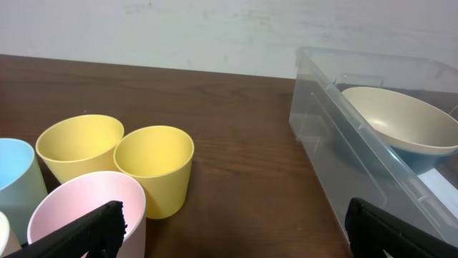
gripper axis vs the yellow cup at x=154, y=150: inside 2 inches? Reply YES or NO.
=> NO
Along the gripper's forward direction, how far do the fingertips have left to the yellow cup at x=154, y=150 in inches?
=> 6.5 inches
